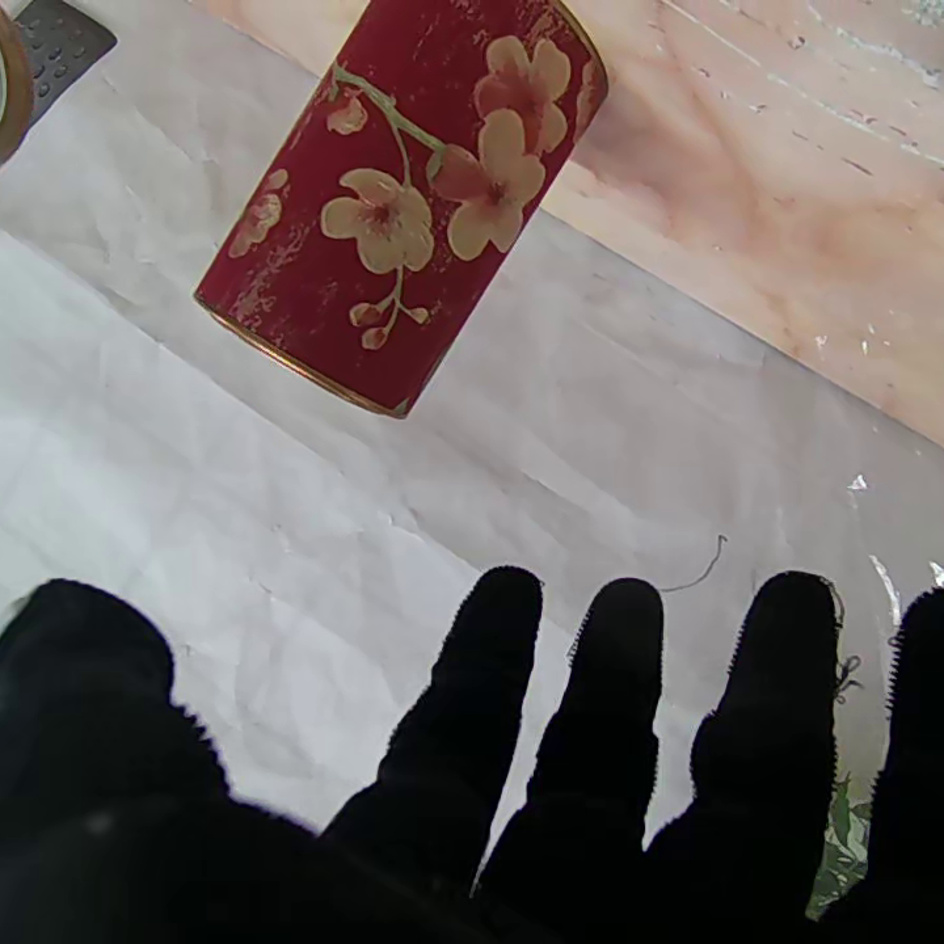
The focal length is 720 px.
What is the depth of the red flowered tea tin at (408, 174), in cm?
26.4
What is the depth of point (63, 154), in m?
0.536
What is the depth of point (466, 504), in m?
0.501
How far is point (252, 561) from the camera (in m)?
0.506
